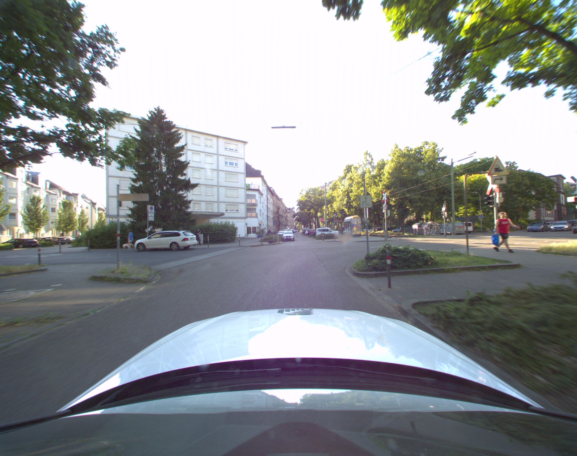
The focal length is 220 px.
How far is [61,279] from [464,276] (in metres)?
12.1

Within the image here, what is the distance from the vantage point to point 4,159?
8.32 m

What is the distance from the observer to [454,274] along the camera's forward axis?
19.9ft

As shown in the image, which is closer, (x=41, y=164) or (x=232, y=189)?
(x=41, y=164)

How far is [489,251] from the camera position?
10.4 m

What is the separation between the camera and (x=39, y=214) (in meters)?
35.2

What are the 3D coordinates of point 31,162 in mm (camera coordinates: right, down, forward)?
(-12003, -2892, 9921)

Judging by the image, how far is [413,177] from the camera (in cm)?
3411

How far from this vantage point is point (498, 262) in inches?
275

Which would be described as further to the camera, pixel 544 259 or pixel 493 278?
pixel 544 259

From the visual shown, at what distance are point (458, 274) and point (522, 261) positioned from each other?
3.26 m

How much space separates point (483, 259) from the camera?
298 inches

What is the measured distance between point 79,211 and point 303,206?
3017 inches

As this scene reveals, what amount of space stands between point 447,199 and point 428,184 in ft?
12.7

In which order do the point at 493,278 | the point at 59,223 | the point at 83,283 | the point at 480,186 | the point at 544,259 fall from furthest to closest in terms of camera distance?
the point at 480,186, the point at 59,223, the point at 544,259, the point at 83,283, the point at 493,278

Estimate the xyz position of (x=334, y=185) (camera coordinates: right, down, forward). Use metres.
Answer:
(15.13, -14.71, 77.35)

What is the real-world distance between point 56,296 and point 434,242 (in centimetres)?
2016

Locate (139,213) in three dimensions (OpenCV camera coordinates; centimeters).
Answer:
(-1512, -124, 2125)

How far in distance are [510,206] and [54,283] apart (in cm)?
5903

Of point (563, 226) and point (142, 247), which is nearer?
point (142, 247)

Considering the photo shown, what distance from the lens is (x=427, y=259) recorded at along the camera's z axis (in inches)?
274

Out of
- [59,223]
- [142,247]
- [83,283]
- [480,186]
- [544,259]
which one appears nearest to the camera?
[83,283]

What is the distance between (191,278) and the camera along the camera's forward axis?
279 inches
